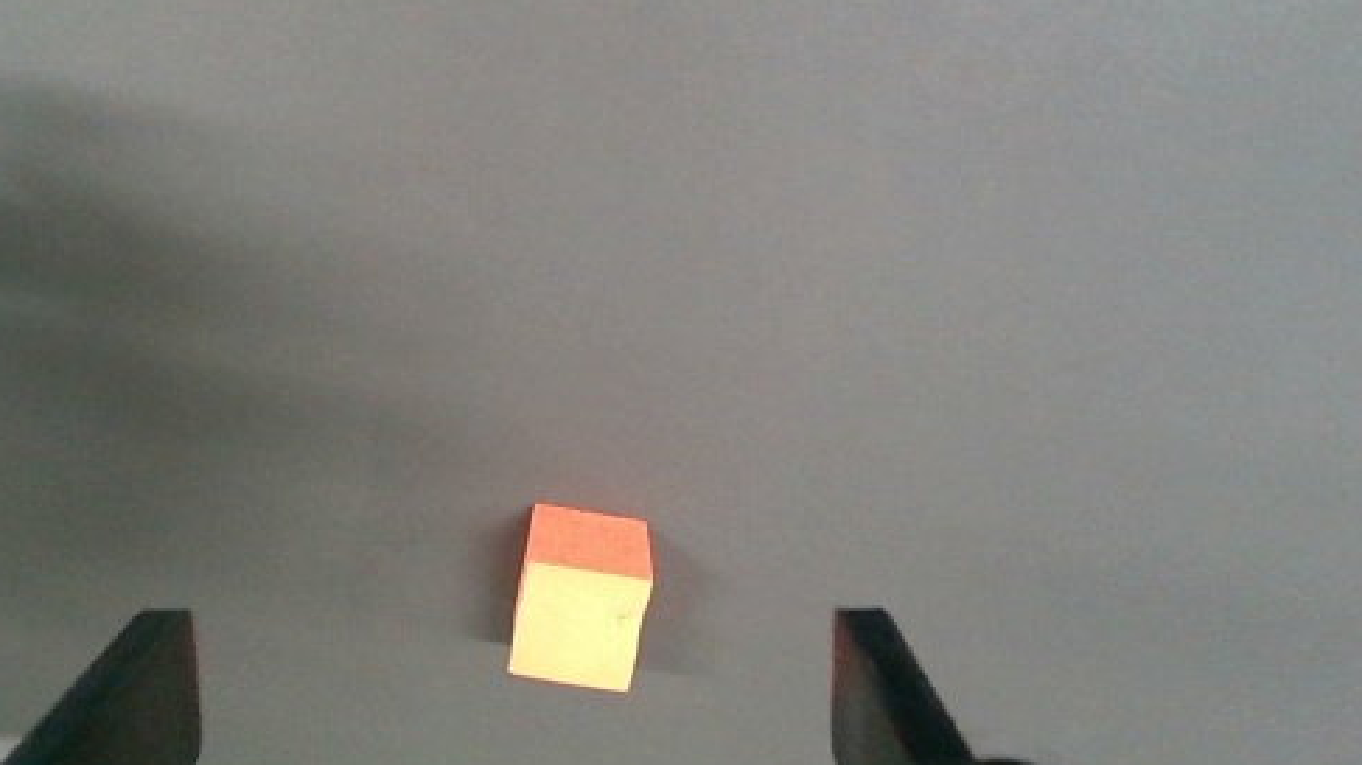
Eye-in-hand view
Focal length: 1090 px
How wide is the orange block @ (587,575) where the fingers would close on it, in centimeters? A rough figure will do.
6 centimeters
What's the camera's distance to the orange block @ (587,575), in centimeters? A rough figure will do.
51 centimeters
